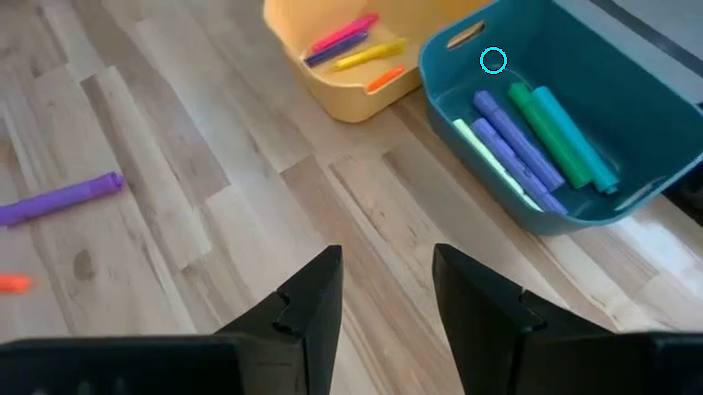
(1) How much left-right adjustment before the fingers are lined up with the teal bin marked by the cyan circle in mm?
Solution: right by 133
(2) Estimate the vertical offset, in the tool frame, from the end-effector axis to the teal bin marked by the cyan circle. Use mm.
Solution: up by 59
